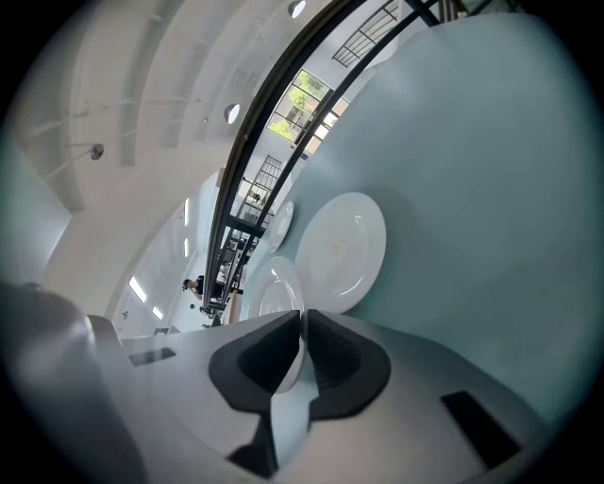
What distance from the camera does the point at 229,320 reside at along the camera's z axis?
89.3 cm

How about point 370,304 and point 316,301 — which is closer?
point 370,304

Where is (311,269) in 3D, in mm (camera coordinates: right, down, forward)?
(11, 40, 200)

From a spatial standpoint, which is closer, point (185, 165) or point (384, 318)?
point (384, 318)

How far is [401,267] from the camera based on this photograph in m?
0.102

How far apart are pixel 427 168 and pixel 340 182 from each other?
139 millimetres

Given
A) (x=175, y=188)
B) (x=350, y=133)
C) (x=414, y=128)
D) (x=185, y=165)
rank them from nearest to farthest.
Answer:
(x=414, y=128), (x=350, y=133), (x=175, y=188), (x=185, y=165)

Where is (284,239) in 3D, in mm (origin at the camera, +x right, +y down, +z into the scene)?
(-49, -6, 355)

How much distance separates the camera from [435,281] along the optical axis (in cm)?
7.5

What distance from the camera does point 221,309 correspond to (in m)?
1.598

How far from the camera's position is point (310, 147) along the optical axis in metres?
6.234

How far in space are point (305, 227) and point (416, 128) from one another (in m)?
0.235

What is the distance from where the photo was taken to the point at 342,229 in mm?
175

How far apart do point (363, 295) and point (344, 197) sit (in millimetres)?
123

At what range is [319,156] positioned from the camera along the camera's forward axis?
35.9 centimetres

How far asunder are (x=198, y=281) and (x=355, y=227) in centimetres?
354.5

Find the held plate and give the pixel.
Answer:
(272, 302)

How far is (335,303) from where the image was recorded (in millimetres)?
138
